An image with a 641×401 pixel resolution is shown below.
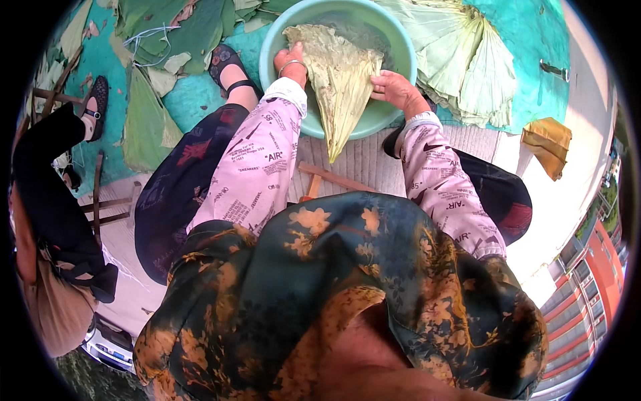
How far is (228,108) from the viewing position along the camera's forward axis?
0.344 m

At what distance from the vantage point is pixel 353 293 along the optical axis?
5.35 inches

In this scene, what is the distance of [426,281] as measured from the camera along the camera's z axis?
16.8cm

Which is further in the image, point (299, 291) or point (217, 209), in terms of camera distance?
point (217, 209)

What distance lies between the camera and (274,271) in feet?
0.510

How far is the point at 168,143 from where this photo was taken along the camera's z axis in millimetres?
401

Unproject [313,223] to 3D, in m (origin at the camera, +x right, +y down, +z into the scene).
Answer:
(-0.007, 0.022, 0.193)

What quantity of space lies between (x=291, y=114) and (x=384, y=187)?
49.7cm

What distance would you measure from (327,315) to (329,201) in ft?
0.340

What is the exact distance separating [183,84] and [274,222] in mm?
489

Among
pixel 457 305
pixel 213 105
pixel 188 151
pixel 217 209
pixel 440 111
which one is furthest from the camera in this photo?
pixel 440 111

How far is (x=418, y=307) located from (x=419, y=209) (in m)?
0.109

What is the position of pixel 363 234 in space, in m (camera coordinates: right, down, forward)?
(0.044, 0.038, 0.212)

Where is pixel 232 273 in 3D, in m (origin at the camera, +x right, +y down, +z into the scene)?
(-0.064, 0.054, 0.132)

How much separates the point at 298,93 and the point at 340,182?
0.366 m

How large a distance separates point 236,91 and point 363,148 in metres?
0.393

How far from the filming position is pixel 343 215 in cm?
20.4

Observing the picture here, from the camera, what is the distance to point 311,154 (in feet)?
1.962

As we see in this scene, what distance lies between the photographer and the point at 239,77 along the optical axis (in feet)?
1.237

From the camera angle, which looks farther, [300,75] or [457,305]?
[300,75]

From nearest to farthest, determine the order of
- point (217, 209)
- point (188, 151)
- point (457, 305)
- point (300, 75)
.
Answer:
point (457, 305)
point (217, 209)
point (188, 151)
point (300, 75)

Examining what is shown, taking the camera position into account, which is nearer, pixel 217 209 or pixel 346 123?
pixel 217 209

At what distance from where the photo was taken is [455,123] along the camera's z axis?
549mm
